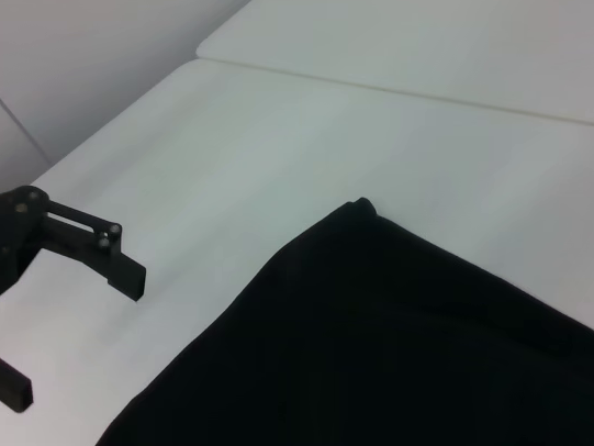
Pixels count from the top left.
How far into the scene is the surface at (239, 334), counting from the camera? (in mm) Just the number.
430

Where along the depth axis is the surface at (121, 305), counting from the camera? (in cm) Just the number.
51.2

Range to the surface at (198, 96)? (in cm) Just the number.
73.1

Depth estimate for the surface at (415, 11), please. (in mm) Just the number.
654

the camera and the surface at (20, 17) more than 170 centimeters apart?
No

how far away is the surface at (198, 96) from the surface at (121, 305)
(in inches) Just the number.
11.8

